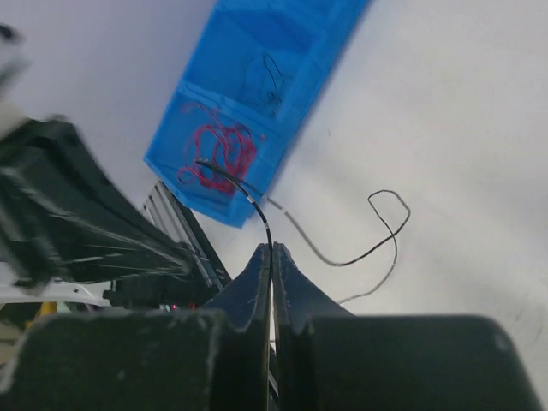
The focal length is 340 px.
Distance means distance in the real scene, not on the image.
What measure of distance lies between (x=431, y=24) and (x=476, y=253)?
289 mm

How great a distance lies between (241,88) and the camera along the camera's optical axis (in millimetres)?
636

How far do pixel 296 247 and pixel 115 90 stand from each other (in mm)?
480

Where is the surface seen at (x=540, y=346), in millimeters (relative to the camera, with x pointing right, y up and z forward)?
(218, -112, 268)

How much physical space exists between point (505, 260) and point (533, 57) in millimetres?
207

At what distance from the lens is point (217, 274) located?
57.1 cm

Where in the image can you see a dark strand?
(342, 263)

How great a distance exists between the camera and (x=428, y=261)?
0.344 m

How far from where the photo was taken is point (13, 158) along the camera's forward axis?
16.6 cm

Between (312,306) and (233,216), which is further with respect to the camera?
(233,216)

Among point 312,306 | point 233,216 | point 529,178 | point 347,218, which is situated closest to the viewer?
point 312,306

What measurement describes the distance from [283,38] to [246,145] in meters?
0.179

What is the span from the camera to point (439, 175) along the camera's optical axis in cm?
35.7

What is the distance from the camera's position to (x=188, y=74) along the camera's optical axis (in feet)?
1.935

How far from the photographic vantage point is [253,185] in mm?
497

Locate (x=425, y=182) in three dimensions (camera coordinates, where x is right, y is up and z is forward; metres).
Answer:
(0.168, 0.029, 0.366)

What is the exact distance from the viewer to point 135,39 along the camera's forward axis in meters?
0.619

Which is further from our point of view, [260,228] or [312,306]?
[260,228]
